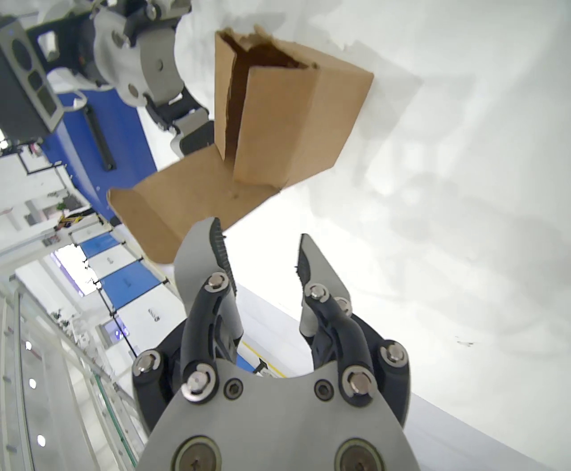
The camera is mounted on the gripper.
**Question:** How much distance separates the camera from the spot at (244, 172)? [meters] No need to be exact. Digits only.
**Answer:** 0.15

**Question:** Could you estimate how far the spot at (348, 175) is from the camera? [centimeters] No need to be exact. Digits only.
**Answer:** 21

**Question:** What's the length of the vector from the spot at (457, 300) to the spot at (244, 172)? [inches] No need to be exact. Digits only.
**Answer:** 9

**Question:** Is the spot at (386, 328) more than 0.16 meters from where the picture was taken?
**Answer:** yes

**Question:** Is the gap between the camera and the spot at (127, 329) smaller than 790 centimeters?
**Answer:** yes

